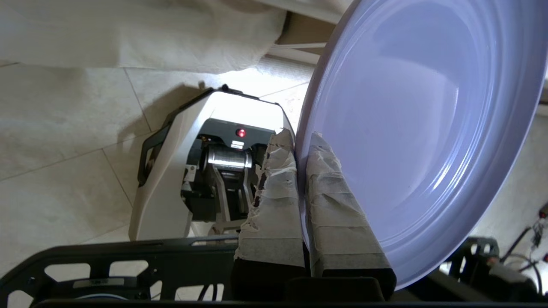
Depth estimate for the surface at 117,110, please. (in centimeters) ~96.2 cm
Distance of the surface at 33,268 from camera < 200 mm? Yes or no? no
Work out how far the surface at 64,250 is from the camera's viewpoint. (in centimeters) ~25.9 cm
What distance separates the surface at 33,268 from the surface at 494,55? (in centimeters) ~39.7 cm
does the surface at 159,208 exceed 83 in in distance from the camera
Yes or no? no
